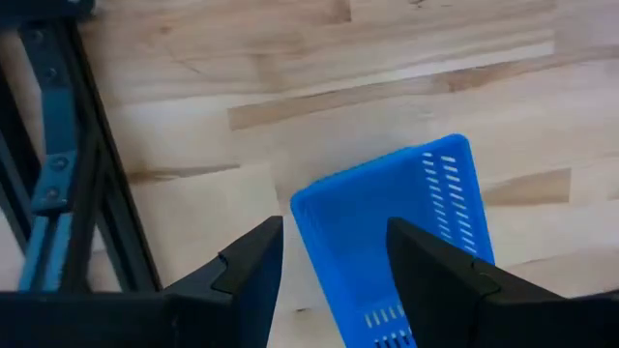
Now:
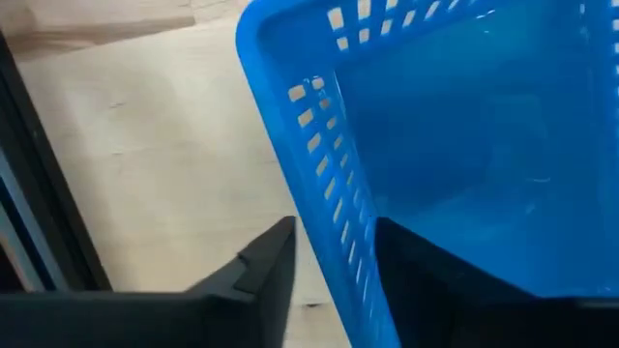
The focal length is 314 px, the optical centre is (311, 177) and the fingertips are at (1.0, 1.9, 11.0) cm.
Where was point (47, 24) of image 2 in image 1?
[154, 167]
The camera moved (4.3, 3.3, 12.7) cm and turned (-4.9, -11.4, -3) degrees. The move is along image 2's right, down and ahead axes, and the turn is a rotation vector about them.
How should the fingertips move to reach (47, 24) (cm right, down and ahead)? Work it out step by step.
In image 1: (154, 167)
Lens distortion: small
With the camera's turn undone = (154, 167) rotated by (4.9, 11.4, 3) degrees = (226, 136)
Shift in x = 226 − 47 = 179 px
Pixels from centre = 226 − 311 = -85 px
Depth = (focal length × move right − pixels from centre × move ahead) ÷ shift = (314 × 4.3 − (-85) × 12.7) ÷ 179 = (1350.2 − (-1079.5)) ÷ 179 = 2429.7 ÷ 179 = 13.6 cm
Right of the camera ≈ -11.6 cm
Down from the camera ≈ -6.7 cm
From the fingertips = (right, down, depth) − fingertips = (-11.6, -6.7, 13.6) − (1.0, 1.9, 11.0) = (-12.6, -8.6, 2.6) cm
Would the fingertips close on that exact spot? no
